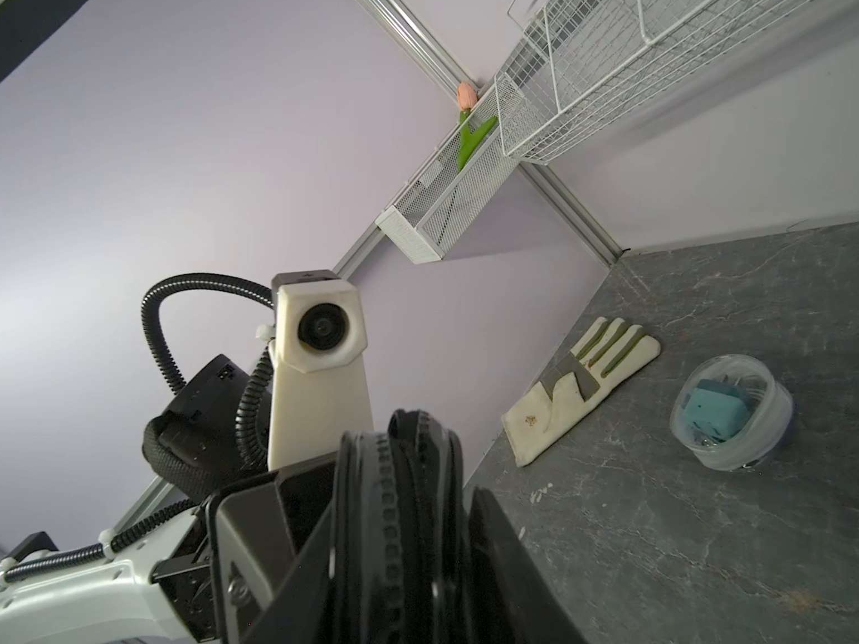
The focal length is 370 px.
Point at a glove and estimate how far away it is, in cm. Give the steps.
Position in the image: (613, 350)
Edge pixels: (508, 437), (640, 326)
Span in pixels = sqrt((640 - 508)^2 + (437 - 326)^2) = 172 px
Physical span ≈ 25.7 cm
Depth = focal length * physical span / span in pixels = 370 * 25.7 / 172 = 55.3 cm
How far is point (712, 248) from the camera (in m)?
0.546
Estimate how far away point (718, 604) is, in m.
0.292
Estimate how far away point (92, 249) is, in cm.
59.0
